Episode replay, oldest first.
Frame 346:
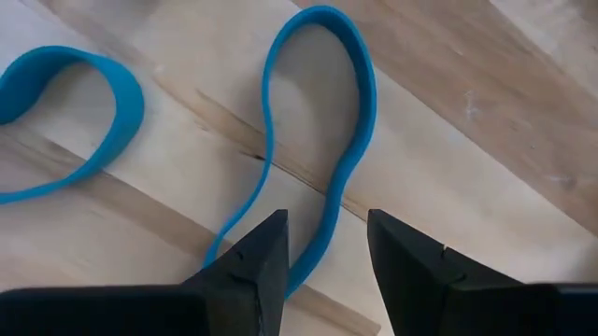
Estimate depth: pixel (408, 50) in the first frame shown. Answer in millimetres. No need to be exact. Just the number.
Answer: 114
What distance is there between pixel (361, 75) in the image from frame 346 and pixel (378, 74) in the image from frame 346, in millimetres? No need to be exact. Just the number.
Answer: 7
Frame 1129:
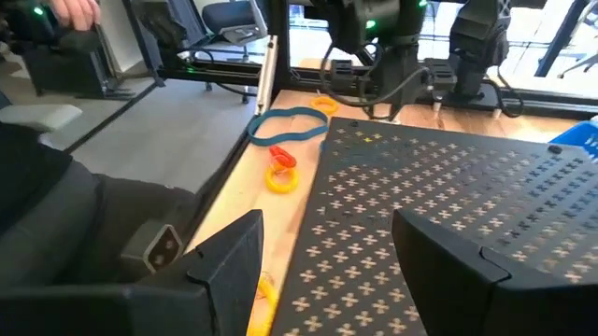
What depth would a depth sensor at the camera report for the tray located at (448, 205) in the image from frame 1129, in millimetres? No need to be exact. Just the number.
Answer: 208
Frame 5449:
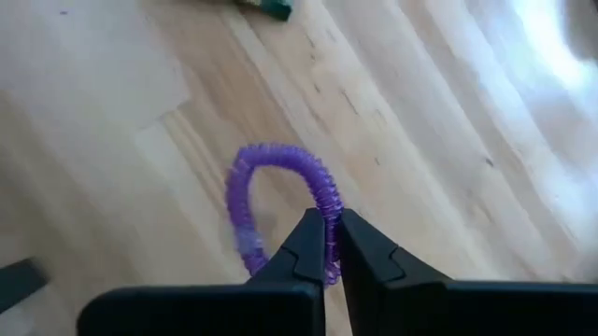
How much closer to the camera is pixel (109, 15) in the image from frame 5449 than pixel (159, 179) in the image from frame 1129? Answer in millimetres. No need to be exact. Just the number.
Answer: 1476
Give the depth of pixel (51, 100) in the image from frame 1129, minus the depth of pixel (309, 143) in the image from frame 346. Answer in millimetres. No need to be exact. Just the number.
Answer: 2190
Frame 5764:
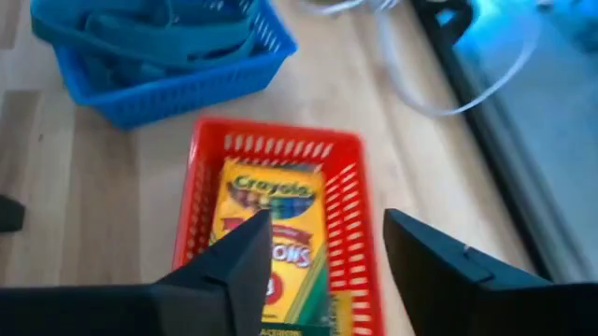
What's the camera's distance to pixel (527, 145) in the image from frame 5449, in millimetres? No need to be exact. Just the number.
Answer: 191
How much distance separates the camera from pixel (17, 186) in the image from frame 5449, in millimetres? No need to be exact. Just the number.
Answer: 139
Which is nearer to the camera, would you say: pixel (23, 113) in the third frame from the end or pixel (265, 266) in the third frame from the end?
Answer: pixel (265, 266) in the third frame from the end
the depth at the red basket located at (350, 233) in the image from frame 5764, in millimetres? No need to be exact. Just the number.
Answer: 205
